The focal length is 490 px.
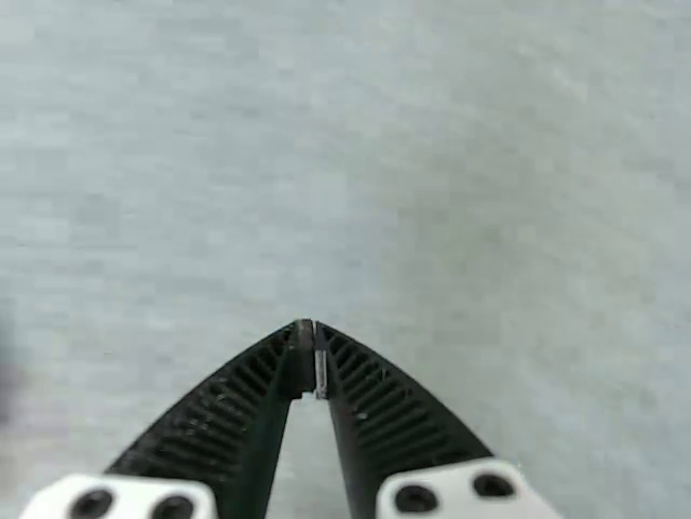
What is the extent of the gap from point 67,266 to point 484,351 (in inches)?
8.11

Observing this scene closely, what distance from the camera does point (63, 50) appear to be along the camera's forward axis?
236mm

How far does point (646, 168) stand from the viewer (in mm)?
269

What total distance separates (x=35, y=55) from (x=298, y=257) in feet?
0.517

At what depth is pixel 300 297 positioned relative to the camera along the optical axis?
0.241 metres

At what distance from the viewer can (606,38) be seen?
272mm

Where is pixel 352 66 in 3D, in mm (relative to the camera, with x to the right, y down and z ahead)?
(11, -96, 253)

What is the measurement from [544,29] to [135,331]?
0.860ft

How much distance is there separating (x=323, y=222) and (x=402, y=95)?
7.8cm

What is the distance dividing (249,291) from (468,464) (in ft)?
0.560

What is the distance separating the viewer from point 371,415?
0.094m

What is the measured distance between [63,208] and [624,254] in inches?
11.24

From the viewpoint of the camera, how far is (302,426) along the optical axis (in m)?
0.237

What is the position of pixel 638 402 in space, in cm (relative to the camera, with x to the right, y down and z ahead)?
(16.3, 7.9, 26.1)

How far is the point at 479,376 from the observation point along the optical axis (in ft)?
0.821

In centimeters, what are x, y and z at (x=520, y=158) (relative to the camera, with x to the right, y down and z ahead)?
(10.0, -5.0, 26.1)

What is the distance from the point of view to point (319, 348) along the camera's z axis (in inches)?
4.78

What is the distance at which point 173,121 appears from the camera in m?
0.241
